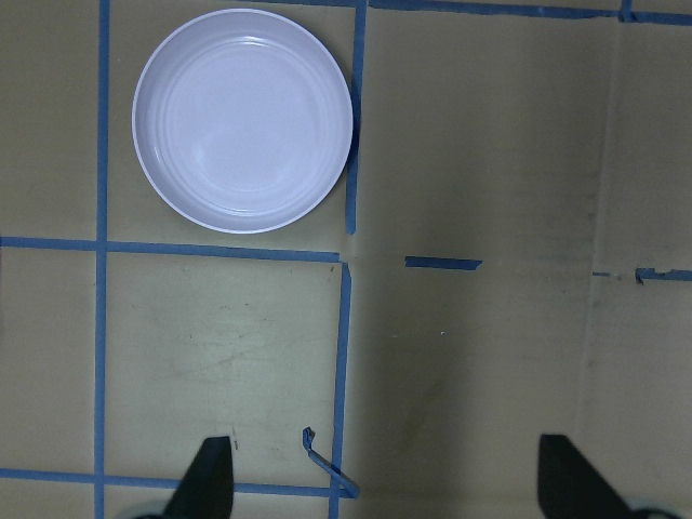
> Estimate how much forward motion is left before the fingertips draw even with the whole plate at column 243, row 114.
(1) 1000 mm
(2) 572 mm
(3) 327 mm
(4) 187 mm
3
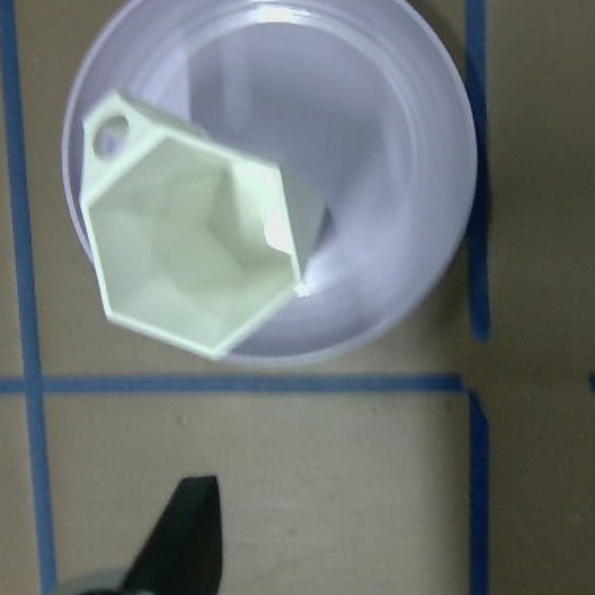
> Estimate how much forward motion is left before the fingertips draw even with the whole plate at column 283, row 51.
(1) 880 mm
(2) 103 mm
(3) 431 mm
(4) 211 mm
4
